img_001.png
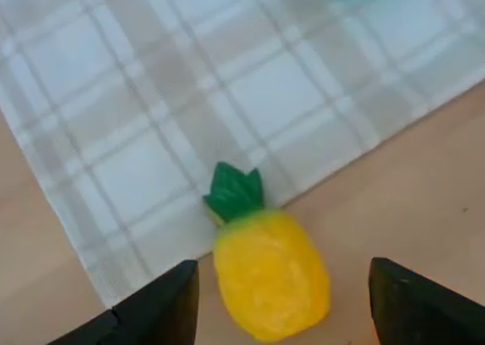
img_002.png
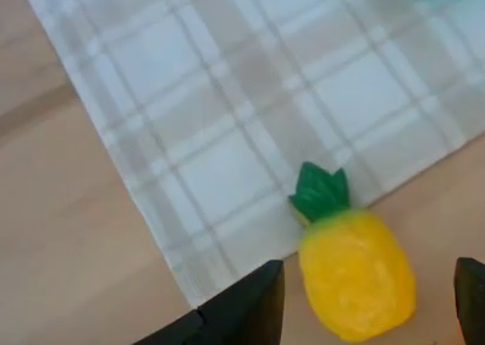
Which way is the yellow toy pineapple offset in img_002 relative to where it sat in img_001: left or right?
right
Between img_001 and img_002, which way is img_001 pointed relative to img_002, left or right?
right
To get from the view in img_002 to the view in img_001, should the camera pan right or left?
right
